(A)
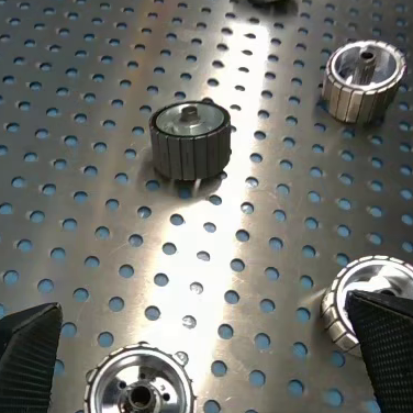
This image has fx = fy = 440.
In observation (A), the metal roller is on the right.
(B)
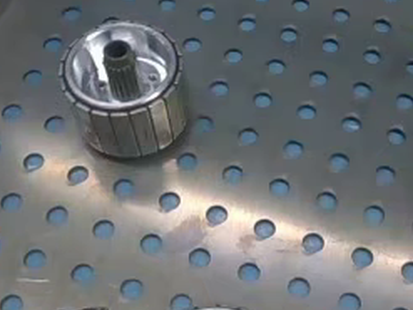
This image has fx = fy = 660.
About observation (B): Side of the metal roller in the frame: left.
